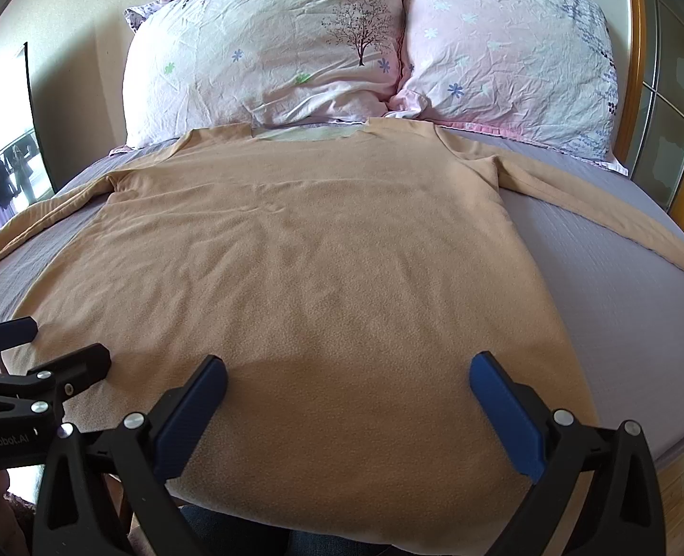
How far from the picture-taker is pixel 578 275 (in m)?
0.173

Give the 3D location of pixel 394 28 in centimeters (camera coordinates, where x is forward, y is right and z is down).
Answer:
(36.2, 8.7, -42.7)

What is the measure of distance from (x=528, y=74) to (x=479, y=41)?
0.096 m

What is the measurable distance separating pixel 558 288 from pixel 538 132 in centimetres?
41.2

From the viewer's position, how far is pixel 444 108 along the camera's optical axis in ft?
1.339

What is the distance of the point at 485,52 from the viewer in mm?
317

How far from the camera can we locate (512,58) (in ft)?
1.009

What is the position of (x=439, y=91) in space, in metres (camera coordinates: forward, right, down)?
(0.387, 0.156, -0.301)

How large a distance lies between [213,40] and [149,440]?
0.489 metres

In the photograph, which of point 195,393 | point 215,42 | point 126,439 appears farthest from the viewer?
point 215,42

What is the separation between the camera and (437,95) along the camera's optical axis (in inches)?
15.49

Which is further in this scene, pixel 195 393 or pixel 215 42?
pixel 215 42

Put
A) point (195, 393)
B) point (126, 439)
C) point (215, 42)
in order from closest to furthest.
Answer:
point (126, 439), point (195, 393), point (215, 42)

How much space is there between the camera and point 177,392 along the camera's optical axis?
76 millimetres

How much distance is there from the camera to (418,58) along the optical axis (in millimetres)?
374

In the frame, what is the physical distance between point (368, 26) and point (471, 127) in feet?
0.808

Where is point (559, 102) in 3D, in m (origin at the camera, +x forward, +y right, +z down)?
(0.335, 0.375, -0.305)

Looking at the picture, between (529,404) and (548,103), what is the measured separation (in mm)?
529

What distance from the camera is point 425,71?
0.374 m

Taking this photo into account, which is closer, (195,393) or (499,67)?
(195,393)

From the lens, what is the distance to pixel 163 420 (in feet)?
0.203

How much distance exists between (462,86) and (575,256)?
34.0cm
